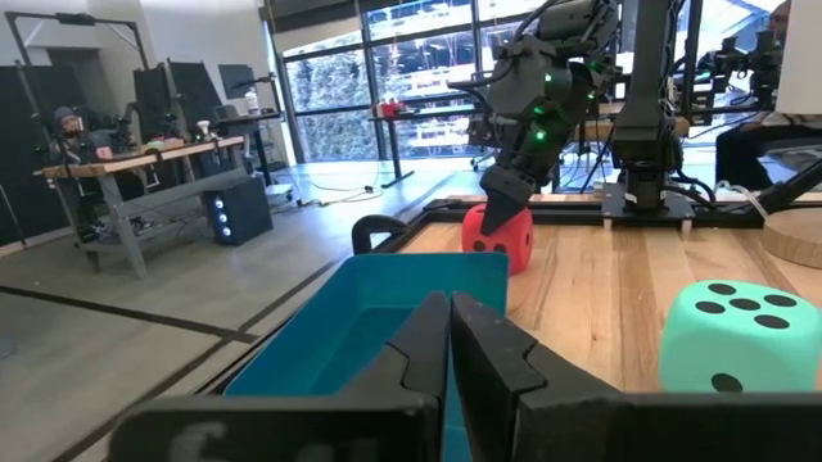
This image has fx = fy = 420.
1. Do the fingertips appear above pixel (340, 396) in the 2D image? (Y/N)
Y.
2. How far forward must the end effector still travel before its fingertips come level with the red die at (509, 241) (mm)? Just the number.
398
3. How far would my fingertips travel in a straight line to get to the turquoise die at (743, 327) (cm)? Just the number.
25.3
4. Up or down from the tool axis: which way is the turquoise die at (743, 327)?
down
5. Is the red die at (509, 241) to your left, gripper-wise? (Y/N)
N.
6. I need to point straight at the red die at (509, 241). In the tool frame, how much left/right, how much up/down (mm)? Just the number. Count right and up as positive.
[110, -134]
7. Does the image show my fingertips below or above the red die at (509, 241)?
Below.
